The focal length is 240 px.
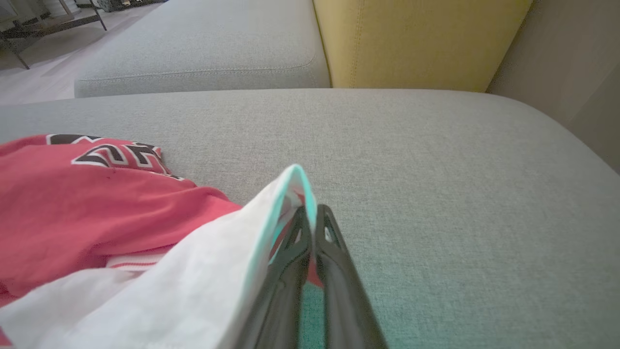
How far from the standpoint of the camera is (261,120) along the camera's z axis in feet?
0.88

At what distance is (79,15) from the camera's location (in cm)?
219.2

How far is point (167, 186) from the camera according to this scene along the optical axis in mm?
151

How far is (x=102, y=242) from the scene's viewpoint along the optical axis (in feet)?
0.40

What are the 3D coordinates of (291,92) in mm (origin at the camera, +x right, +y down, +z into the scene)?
(-26, -142, 331)

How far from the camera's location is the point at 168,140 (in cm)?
24.2

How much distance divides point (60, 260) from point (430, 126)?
1.049ft

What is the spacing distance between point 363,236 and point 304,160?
0.295ft

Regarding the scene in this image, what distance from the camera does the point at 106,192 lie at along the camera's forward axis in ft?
0.44

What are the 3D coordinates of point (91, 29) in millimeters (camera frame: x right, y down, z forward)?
(-1825, -1373, 1875)

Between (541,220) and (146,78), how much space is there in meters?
0.64

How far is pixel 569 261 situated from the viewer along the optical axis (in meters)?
0.16

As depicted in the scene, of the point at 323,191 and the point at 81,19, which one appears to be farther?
the point at 81,19

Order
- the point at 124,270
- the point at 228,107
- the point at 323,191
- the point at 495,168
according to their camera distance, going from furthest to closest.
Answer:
the point at 228,107, the point at 495,168, the point at 323,191, the point at 124,270

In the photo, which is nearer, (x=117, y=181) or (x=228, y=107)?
(x=117, y=181)

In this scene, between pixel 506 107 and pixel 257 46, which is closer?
pixel 506 107

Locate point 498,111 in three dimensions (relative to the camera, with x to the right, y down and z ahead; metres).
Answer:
(0.245, -0.108, 0.302)

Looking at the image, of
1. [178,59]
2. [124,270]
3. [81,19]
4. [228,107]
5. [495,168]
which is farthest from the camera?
[81,19]

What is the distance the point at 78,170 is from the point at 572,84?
0.58 m

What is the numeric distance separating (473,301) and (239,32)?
638 millimetres

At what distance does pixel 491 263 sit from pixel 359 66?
0.40 meters

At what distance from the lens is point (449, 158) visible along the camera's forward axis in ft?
0.74

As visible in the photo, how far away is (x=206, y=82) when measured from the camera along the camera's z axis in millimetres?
478
